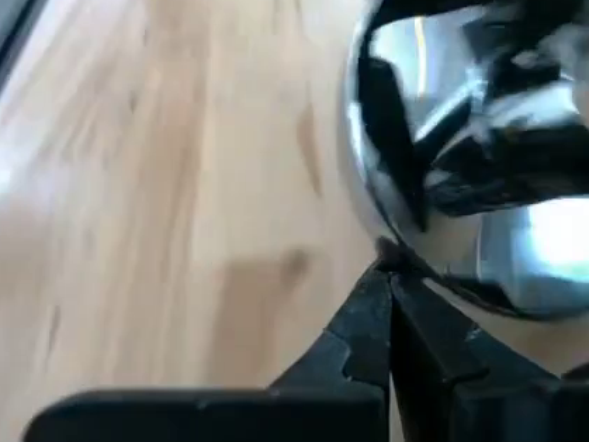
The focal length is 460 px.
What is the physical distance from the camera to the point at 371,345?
2.69 inches

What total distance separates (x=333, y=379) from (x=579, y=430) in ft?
0.10

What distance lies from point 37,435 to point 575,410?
0.04m

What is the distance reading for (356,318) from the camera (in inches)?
3.05

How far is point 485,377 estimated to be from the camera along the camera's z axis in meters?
0.06

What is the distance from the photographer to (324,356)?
0.07 meters

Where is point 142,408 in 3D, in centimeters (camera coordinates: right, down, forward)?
(-1.1, 1.4, 3.6)

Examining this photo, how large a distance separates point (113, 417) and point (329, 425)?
16 mm

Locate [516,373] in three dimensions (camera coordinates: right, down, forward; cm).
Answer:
(3.0, 2.0, 5.8)

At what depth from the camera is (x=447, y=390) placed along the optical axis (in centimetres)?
6.1

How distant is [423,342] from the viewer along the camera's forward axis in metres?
0.07

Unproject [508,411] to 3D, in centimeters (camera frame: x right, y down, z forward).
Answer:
(2.2, 2.0, 4.5)

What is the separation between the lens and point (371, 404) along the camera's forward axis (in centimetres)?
3.5

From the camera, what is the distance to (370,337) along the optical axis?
0.233ft

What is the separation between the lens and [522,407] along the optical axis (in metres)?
0.04
